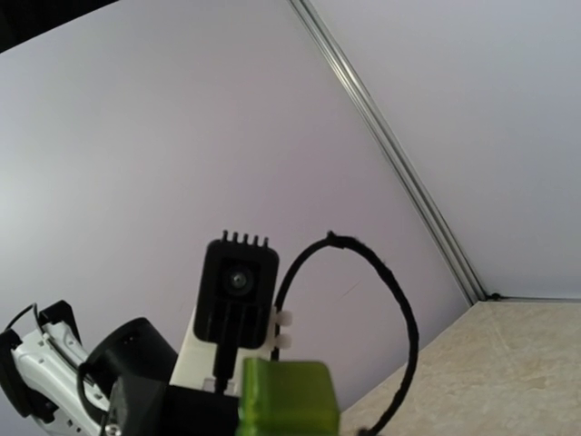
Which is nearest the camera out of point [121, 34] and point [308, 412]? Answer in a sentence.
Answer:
Of point [121, 34] and point [308, 412], the shallower in depth is point [308, 412].
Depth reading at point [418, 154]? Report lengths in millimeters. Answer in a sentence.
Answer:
Point [418, 154] appears at a camera distance of 936 mm.
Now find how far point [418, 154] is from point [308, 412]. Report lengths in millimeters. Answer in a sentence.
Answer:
The segment joining point [308, 412] and point [418, 154] has a length of 892 mm.
